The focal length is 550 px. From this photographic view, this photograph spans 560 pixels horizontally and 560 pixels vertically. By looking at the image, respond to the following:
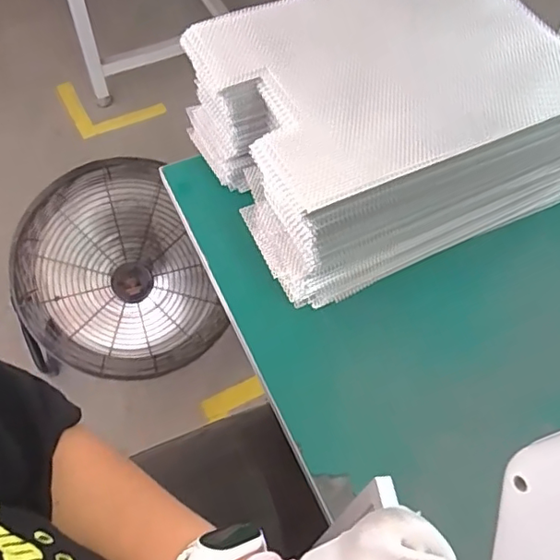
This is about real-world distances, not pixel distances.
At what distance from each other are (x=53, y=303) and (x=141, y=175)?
296mm

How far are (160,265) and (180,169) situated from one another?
467 millimetres

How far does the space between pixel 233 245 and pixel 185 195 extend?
0.08 meters

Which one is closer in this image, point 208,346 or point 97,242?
point 97,242

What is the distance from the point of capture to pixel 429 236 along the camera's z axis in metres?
0.55

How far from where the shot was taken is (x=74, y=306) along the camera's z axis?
104.4cm

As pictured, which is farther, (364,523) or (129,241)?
(129,241)

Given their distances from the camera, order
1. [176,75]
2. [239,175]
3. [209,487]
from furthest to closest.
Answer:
1. [176,75]
2. [239,175]
3. [209,487]

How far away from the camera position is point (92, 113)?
67.53 inches

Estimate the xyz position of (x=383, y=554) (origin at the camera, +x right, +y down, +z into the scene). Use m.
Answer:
(0.049, 0.131, 0.268)

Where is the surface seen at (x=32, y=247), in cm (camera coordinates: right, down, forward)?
(-47.1, -6.2, 102.5)

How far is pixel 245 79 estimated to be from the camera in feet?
1.65

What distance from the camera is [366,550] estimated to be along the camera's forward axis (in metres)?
0.27

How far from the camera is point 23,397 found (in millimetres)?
364

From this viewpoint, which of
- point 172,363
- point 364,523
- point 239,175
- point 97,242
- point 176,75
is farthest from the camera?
point 176,75

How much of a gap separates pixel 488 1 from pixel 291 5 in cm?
19.7

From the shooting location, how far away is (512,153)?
1.653 feet

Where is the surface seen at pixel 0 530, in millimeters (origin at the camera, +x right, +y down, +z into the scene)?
(-132, 118, 258)

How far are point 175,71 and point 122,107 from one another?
0.716 ft

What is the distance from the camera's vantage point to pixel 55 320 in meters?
1.05

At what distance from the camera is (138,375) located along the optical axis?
44.31 inches

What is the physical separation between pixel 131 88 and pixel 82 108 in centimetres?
16.4

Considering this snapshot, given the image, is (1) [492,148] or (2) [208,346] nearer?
(1) [492,148]
